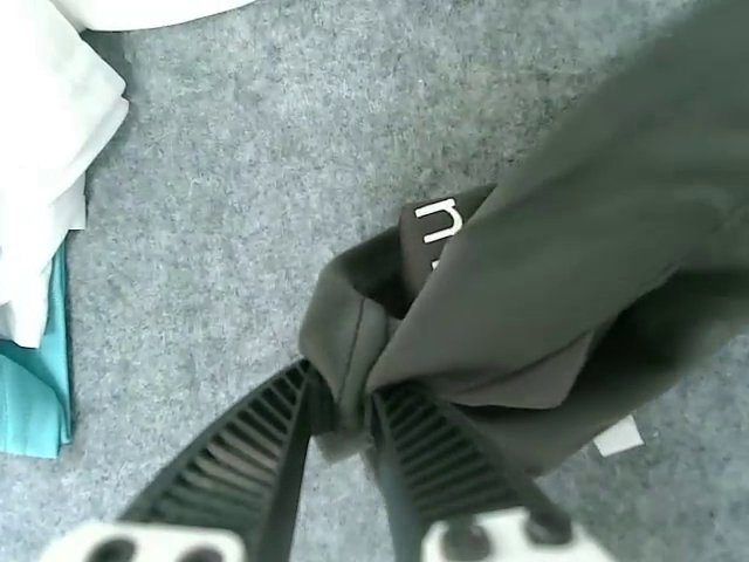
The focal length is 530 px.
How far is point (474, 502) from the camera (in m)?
0.08
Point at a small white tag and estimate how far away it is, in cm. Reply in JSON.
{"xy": [623, 436], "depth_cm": 20.9}
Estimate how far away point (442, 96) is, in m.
0.20
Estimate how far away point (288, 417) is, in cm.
10.6
